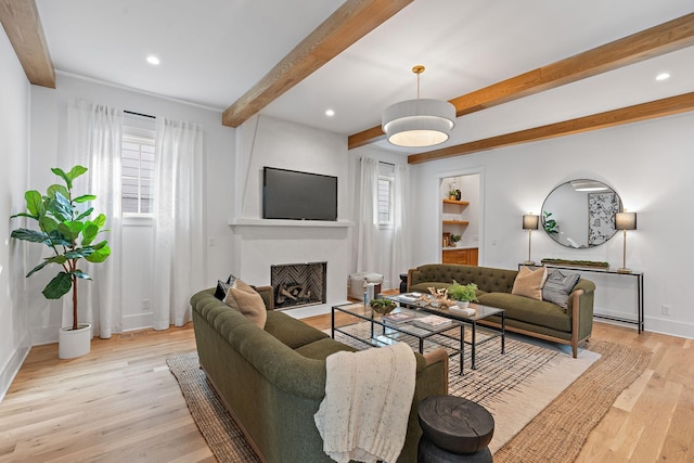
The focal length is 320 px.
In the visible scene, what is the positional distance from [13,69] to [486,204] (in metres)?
6.41

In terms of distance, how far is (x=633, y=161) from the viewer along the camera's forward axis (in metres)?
4.45

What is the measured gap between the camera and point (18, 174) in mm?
3012

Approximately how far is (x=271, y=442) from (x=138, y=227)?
3.46 m

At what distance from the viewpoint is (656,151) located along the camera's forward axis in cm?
428

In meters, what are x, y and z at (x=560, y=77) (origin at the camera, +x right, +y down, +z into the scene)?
(1.93, -1.40, 2.93)

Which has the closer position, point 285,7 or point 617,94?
point 285,7

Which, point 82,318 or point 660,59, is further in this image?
point 82,318

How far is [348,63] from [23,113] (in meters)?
3.17

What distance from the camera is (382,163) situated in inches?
261

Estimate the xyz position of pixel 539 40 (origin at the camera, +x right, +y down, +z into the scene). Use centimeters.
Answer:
(157, -156, 264)

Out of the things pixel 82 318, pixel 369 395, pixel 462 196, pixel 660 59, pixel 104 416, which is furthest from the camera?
pixel 462 196

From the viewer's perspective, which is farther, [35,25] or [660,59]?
[660,59]

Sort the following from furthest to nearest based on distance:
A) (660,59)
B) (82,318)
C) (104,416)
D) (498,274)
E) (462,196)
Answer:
1. (462,196)
2. (498,274)
3. (82,318)
4. (660,59)
5. (104,416)

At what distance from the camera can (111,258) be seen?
369 cm

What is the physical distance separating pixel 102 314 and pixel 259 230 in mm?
2037

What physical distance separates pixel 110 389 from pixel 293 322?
60.0 inches

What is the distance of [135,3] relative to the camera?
7.64 ft

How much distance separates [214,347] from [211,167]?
2.95 m

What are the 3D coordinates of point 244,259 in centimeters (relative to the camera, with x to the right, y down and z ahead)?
(-142, 39, 449)

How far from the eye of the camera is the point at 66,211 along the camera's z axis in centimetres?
310

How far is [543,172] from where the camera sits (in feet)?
17.4

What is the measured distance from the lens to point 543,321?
3525mm
